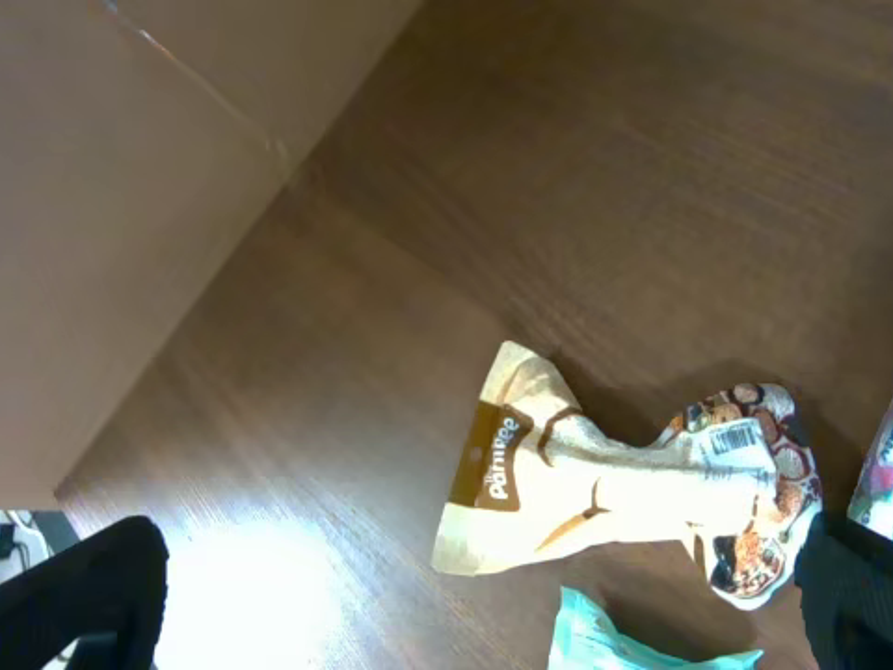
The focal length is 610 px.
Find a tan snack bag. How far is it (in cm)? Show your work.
Pixel: (560, 492)
Endpoints: (462, 455), (815, 512)
Size in the image = sqrt((815 - 462)**2 + (512 - 455)**2) = 358 px
Physical size ~ 20.7 cm
Depth = focal length * physical size / size in the image = 610 * 20.7 / 358 = 35.3 cm
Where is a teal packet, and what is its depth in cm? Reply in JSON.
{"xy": [592, 641], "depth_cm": 33.6}
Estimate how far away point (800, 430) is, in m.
0.34
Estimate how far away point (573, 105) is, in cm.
48.6
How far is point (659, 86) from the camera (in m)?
0.46
